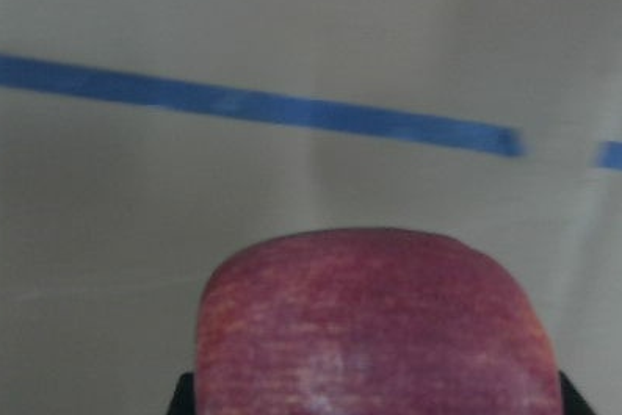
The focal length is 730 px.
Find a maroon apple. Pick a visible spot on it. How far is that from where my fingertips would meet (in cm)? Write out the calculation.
Where the fingertips would meet: at (370, 404), depth ≈ 16.0 cm
Maroon apple: at (378, 375), depth ≈ 13.2 cm
Ahead = object depth - fingertip depth = 13.2 - 16.0 = -2.8 cm
Right of the fingertips ≈ -0.1 cm
Down from the fingertips ≈ -1.6 cm
Distance = √(ahead² + right² + down²) = √((-2.8)² + (-0.1)² + (-1.6)²) = 3.2 cm
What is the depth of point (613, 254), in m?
0.270
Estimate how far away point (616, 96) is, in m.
0.256
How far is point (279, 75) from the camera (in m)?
0.239
